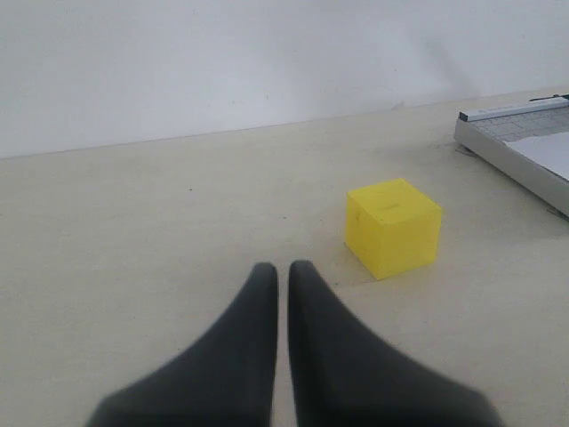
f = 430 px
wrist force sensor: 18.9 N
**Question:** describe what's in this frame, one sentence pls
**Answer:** A yellow cube sits on a light beige surface in front of two dark gripper fingers, with a flat grey and white object partly in view at the right edge and a white wall behind.

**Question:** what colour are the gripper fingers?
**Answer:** The gripper fingers are dark grey to black.

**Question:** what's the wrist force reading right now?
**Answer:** 18.9 N

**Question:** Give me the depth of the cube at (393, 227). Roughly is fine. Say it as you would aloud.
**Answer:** fourteen inches

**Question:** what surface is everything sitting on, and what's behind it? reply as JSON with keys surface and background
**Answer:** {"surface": "light beige tabletop", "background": "plain white wall"}

